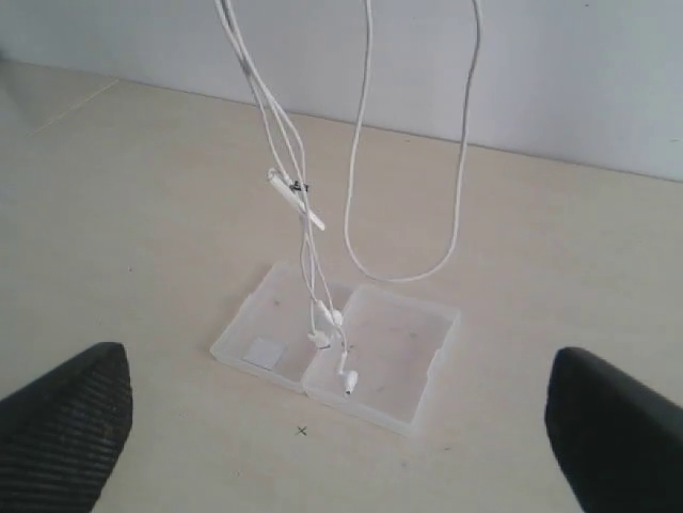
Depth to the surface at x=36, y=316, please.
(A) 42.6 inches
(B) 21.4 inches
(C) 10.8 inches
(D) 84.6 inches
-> B
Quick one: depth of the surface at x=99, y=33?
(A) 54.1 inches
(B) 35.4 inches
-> B
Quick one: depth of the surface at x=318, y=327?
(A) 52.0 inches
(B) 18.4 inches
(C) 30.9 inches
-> B
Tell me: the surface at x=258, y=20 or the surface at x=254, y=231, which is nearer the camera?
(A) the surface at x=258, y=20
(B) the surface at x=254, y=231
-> B
